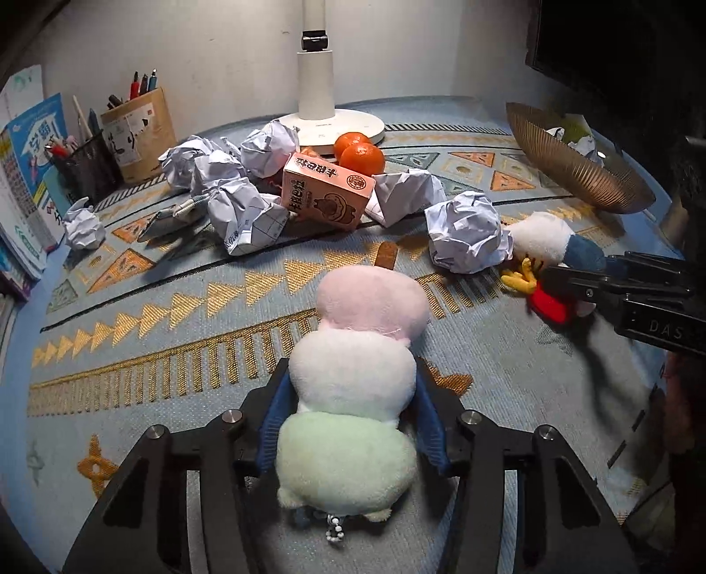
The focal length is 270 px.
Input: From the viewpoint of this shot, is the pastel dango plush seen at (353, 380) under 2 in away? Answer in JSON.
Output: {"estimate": false}
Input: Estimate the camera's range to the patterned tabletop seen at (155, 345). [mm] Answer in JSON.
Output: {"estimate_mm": 132}
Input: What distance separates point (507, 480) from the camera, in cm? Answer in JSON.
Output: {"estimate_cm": 9.1}
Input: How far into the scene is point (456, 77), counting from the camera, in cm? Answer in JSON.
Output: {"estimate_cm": 35.9}
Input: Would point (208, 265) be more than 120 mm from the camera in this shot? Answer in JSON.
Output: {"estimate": true}
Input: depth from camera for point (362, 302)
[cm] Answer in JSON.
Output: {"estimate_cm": 11.7}
